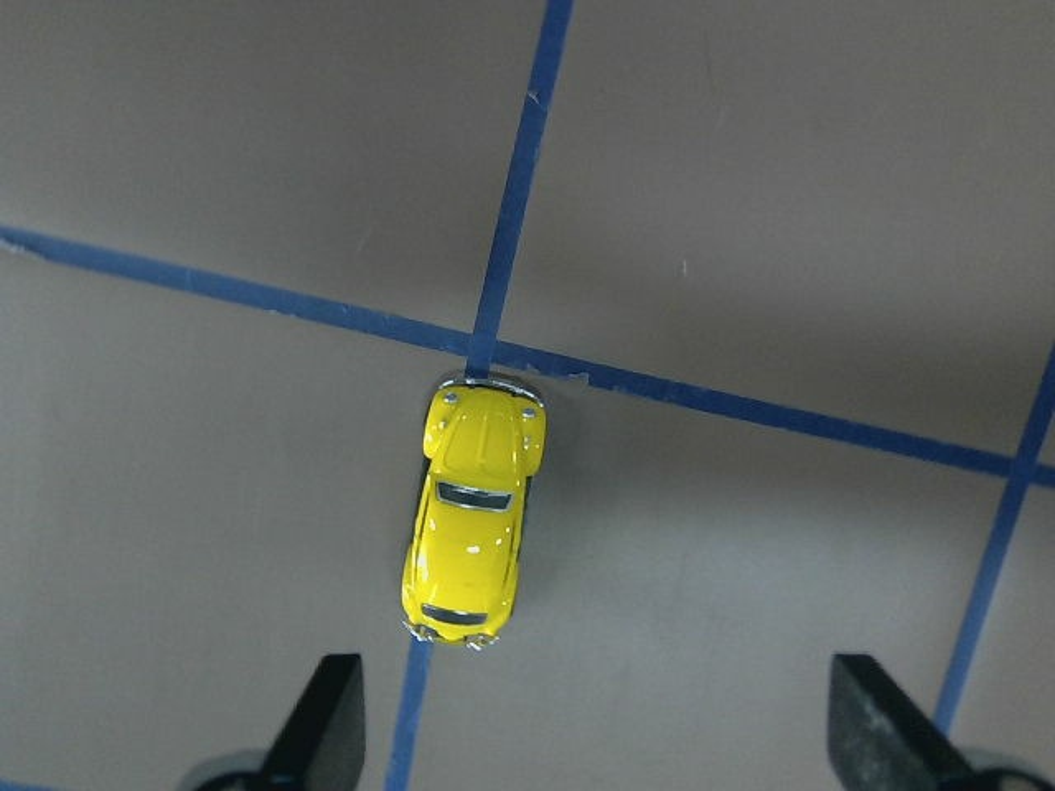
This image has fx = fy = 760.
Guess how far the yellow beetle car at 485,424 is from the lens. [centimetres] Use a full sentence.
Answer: The yellow beetle car at 485,424 has a depth from the camera of 27.7 cm.
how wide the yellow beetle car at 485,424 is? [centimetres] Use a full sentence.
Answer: The yellow beetle car at 485,424 measures 3.8 cm across.
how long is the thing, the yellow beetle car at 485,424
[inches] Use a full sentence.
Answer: Lengthwise, the yellow beetle car at 485,424 comes in at around 3.9 in.
